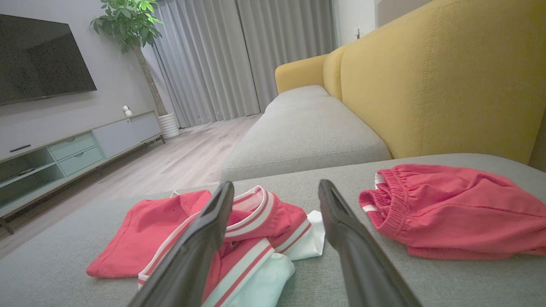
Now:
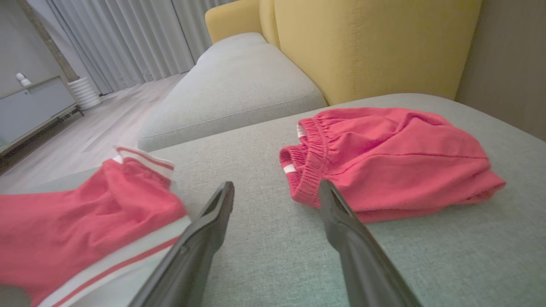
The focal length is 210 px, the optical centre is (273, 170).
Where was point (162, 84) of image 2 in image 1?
[230, 124]
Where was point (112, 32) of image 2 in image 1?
[199, 80]
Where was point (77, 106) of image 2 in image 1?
[161, 135]
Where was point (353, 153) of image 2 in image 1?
[430, 201]
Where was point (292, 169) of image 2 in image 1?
[372, 208]
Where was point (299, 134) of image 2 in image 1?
[377, 181]
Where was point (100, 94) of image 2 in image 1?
[179, 128]
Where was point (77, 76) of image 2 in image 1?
[166, 111]
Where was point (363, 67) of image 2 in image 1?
[431, 127]
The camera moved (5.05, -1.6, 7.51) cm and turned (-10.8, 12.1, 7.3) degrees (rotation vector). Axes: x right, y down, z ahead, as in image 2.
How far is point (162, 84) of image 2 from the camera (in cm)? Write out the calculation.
Same point in image 1: (230, 124)
Lens distortion: small
Corrected for the turn = (230, 124) rotated by (10.8, -12.1, -7.3) degrees = (167, 85)
Shift in x = 167 - 162 = 5 px, too small to triangulate
Depth ≈ 296.9 cm
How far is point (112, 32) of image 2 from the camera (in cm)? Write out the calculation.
Same point in image 1: (199, 80)
Lens distortion: too large to triangulate
Depth ≈ 293.9 cm
